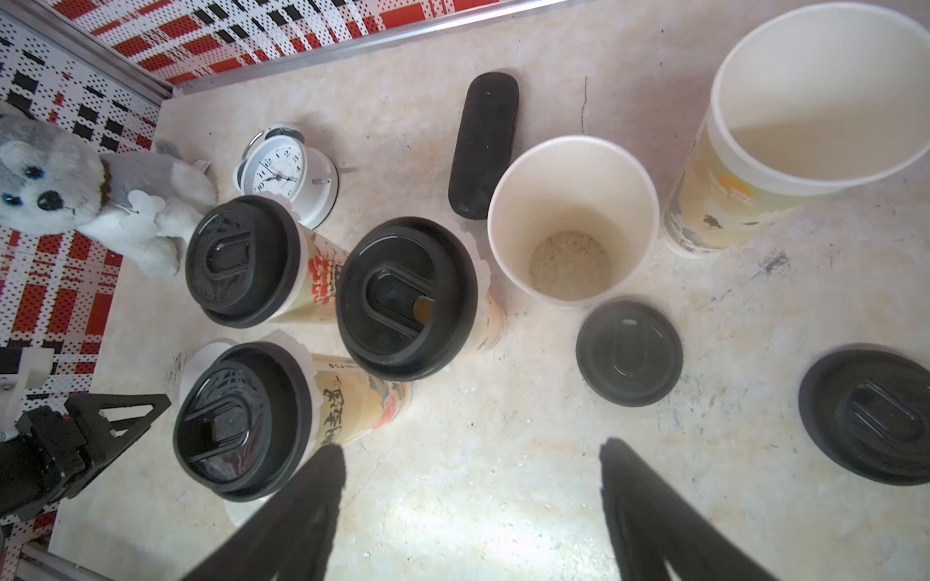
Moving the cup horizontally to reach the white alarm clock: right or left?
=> left
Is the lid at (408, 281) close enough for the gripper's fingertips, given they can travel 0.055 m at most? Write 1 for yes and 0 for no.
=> 0
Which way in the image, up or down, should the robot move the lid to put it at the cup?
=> up
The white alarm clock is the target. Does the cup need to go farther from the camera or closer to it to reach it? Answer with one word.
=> farther
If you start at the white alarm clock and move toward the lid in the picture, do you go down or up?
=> down
